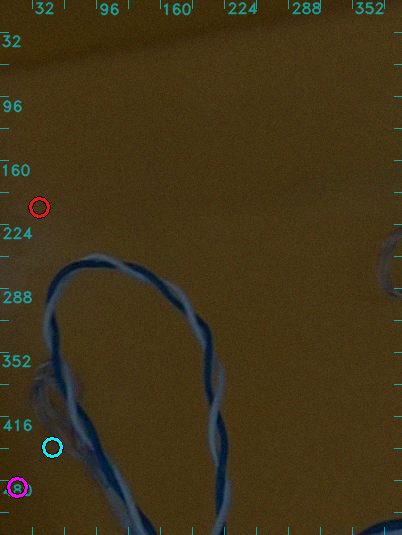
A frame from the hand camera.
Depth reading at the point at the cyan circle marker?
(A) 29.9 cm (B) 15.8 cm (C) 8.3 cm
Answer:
(A) 29.9 cm
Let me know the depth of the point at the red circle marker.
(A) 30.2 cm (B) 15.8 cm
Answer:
(A) 30.2 cm
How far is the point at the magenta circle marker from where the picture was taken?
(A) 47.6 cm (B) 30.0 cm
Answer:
(B) 30.0 cm
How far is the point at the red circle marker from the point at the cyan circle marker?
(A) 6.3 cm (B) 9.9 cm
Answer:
(B) 9.9 cm
